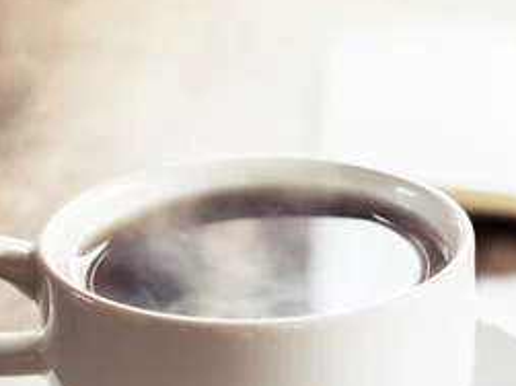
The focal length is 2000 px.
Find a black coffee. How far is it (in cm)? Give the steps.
Pixel: (264, 255)
Edges: (87, 263), (445, 251)
Size in the image = sqrt((445 - 87)**2 + (263 - 251)**2) = 358 px
Physical size ~ 7.6 cm
Depth = focal length * physical size / size in the image = 2000 * 7.6 / 358 = 42.5 cm
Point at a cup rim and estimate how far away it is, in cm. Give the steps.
Pixel: (194, 179)
Edges: (42, 228), (469, 220)
Size in the image = sqrt((469 - 42)**2 + (228 - 220)**2) = 427 px
Physical size ~ 9.2 cm
Depth = focal length * physical size / size in the image = 2000 * 9.2 / 427 = 43.1 cm
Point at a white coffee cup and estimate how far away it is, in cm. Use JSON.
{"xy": [227, 376], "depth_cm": 37.0}
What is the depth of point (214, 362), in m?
0.369
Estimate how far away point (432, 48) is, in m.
0.673
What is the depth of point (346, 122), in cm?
61.3
